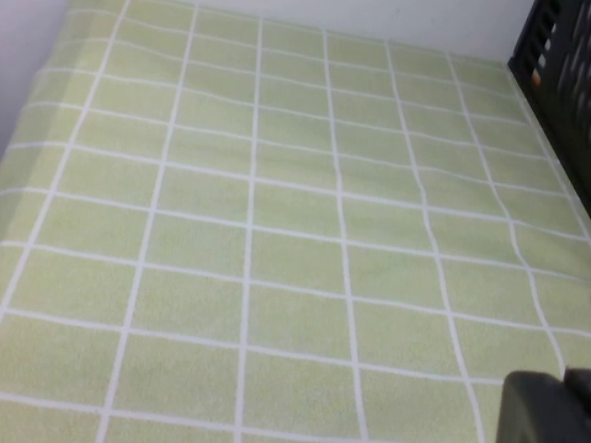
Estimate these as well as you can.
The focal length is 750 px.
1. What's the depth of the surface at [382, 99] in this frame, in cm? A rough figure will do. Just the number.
52
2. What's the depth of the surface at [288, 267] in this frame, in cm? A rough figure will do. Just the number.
36
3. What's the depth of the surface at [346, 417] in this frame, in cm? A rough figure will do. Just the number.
29
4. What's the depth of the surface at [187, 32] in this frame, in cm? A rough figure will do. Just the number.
53
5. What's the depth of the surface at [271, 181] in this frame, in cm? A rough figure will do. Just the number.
41
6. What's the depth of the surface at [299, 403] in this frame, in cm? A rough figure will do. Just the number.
29
